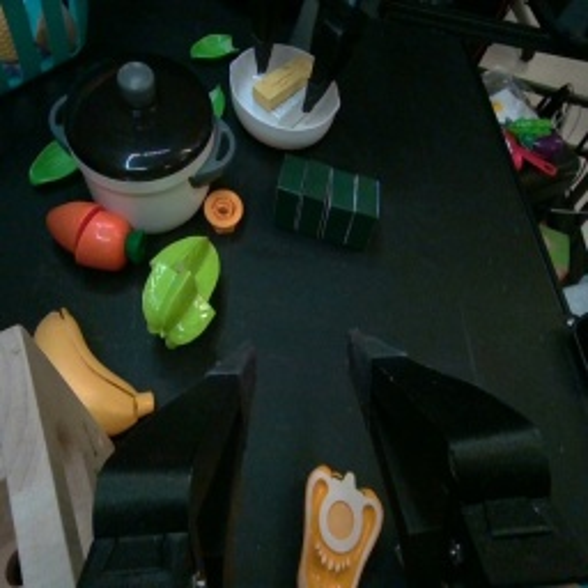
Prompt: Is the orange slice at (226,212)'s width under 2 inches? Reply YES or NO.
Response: YES

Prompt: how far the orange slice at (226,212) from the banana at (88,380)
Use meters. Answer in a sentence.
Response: Taking depth into account, the orange slice at (226,212) and the banana at (88,380) are 0.16 meters apart.

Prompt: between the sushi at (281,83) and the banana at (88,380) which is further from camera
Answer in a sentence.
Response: Between the sushi at (281,83) and the banana at (88,380), the one lying at greater depth is the sushi.

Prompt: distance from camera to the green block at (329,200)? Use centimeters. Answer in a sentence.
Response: The green block at (329,200) lies at roughly 32 centimeters from the camera.

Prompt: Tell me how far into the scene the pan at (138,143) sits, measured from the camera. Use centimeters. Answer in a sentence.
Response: Measured from the camera, the pan at (138,143) is 27 centimeters away.

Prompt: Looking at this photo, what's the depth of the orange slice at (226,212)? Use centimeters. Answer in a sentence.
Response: Relative to the camera, the orange slice at (226,212) sits at a depth of 34 centimeters.

